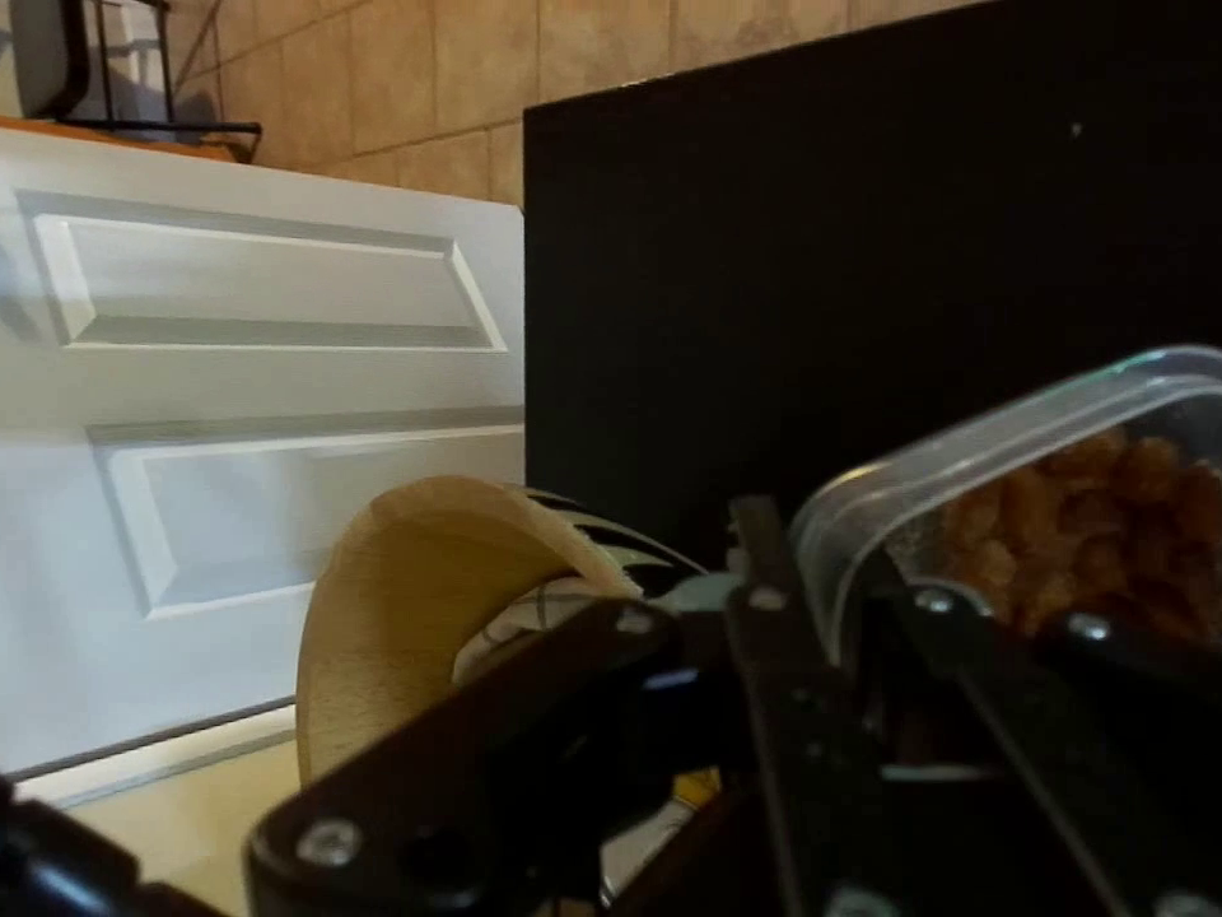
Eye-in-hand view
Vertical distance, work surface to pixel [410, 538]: 135 mm.
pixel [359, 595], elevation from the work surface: 136 mm.
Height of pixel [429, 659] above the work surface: 94 mm.
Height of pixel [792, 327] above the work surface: 0 mm.
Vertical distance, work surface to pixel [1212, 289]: 0 mm.
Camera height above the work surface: 380 mm.
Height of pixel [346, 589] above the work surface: 142 mm.
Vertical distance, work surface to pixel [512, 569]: 80 mm.
